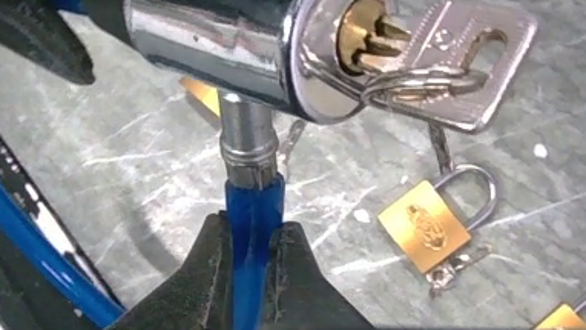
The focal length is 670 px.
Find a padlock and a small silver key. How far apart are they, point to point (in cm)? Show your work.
Padlock: at (419, 221), depth ≈ 33.1 cm
Small silver key: at (460, 23), depth ≈ 9.1 cm
Difference in the image plane ≈ 6.7 cm
Depth difference = 33.1 − 9.1 = 24.0 cm
Total distance = √(difference in the image plane² + depth difference²) = √(6.7² + 24.0²) = 24.9 cm
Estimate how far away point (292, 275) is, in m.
0.10
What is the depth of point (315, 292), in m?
0.10
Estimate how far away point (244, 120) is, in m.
0.12
